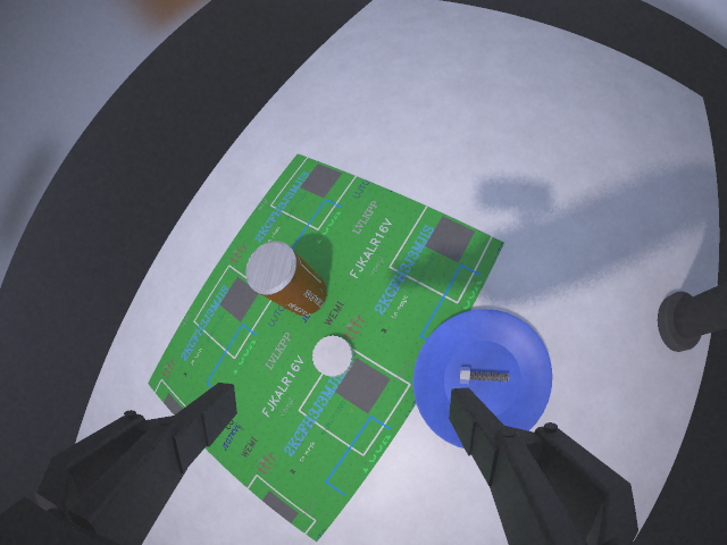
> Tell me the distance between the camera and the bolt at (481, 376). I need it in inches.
15.0 inches
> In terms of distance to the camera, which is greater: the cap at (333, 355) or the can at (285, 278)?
the cap
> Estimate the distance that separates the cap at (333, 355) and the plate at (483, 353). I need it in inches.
7.7 inches
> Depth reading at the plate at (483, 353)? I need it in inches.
15.8 inches
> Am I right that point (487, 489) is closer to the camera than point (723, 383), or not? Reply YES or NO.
YES
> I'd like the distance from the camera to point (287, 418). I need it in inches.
16.8 inches
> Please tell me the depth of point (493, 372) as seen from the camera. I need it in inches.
15.0 inches
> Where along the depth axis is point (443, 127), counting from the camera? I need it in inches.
21.2 inches
